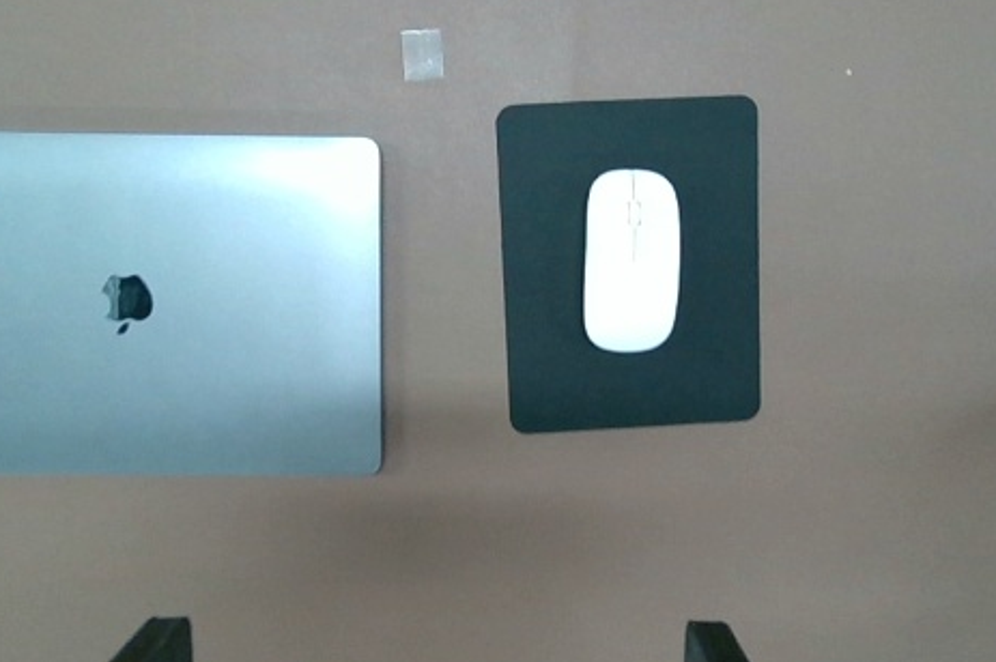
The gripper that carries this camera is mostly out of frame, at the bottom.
* **EE-frame delta to the silver laptop (metres):** 0.23 to the left / 0.04 up / 0.35 forward
* **the white mouse side relative to gripper (left/right):** right
* **remaining end effector advance to the white mouse (metres):** 0.37
